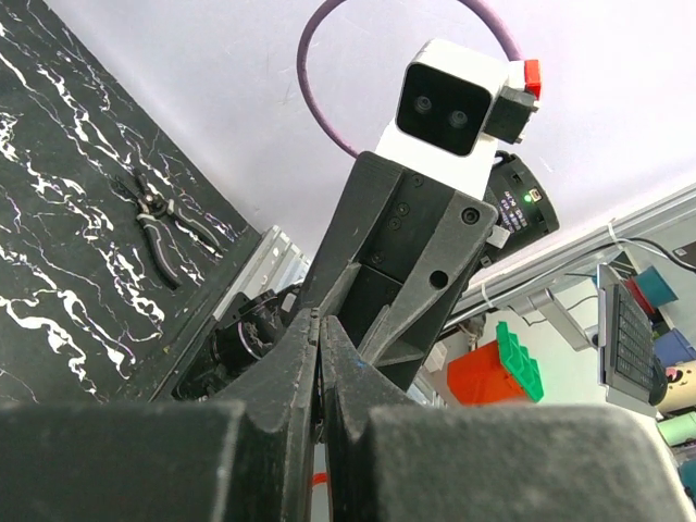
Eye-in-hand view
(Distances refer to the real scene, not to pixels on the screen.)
range the point at (596,333) to the point at (634,89) - 41 cm
camera distance difference the point at (189,90) vs the point at (48,247) - 23 cm
distance from camera to the point at (634,89) - 61 cm
the point at (596,333) distance from viewpoint - 83 cm
